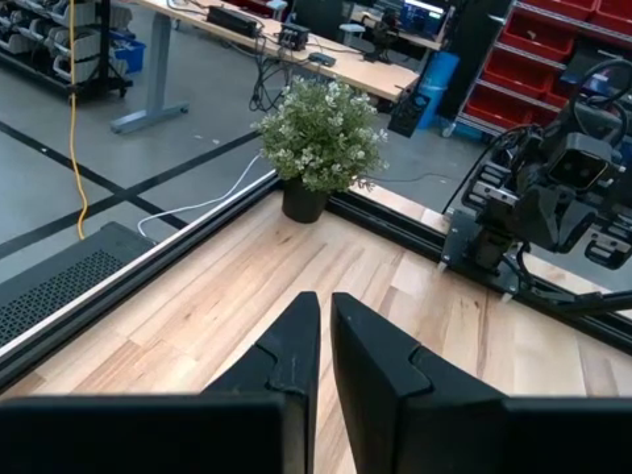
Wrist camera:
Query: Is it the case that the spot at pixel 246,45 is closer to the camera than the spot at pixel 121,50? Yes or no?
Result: Yes
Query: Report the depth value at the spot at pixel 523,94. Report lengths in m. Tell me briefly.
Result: 3.99 meters or so.
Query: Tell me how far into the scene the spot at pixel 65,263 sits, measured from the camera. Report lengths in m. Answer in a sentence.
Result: I'd estimate 0.69 meters.
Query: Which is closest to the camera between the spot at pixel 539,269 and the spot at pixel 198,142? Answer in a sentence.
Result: I'd say the spot at pixel 539,269.
